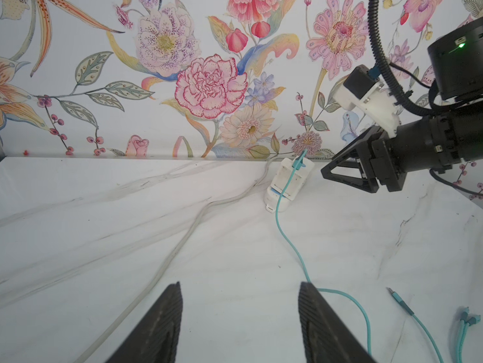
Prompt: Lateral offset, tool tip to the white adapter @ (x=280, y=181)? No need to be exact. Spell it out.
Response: right seventy-six millimetres

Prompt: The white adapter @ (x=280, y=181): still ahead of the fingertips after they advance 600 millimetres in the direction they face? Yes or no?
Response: no

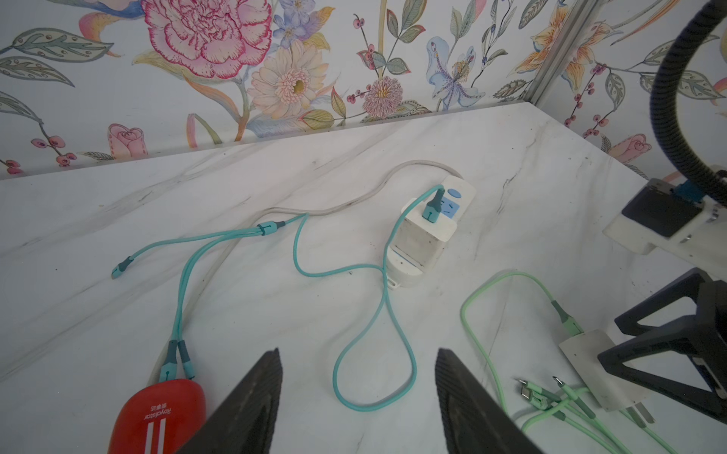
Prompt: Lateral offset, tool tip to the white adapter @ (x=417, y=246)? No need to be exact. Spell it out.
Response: right sixty millimetres

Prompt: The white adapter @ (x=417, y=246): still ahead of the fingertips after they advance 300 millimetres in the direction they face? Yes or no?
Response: no

